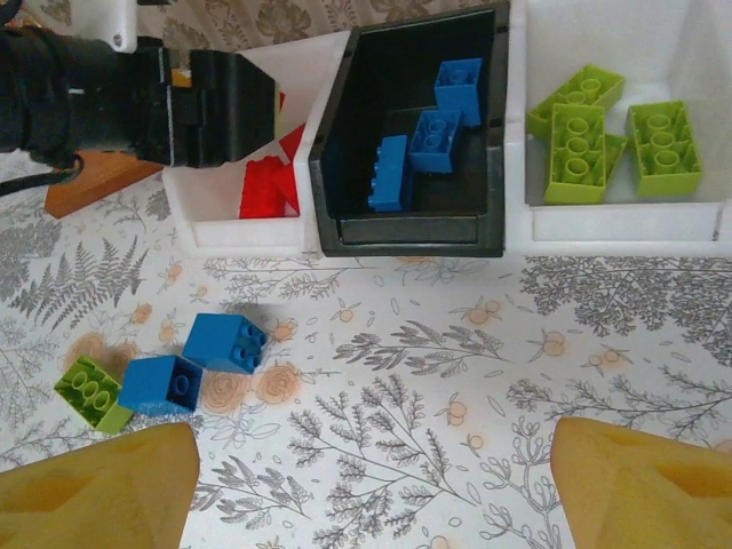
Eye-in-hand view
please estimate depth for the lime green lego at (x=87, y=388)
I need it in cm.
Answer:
32.2 cm.
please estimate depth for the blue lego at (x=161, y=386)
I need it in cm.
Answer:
29.0 cm.
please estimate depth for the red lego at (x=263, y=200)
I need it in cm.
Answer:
36.0 cm.
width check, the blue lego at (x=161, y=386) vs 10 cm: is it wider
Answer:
No
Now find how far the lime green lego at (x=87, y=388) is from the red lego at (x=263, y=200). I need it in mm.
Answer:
About 190 mm, straight-line.
